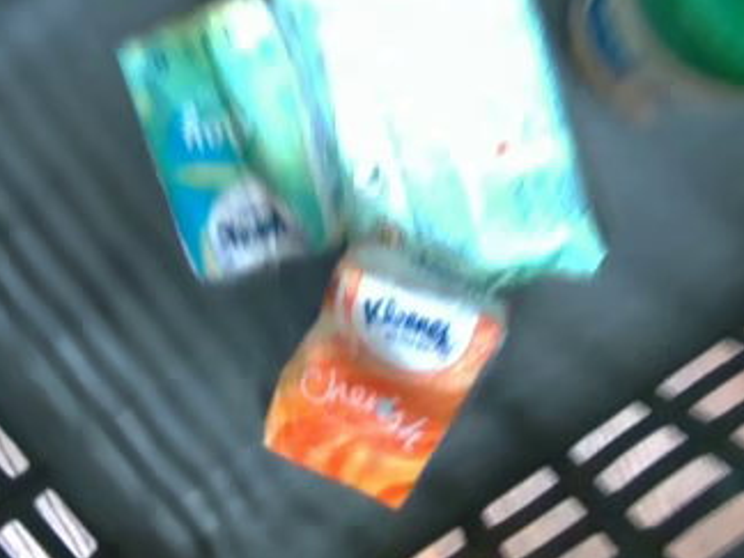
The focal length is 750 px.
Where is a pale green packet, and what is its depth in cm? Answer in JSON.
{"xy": [205, 67], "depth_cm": 22.1}
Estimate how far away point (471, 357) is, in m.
0.220
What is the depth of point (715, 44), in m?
0.174
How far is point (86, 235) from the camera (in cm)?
25.5
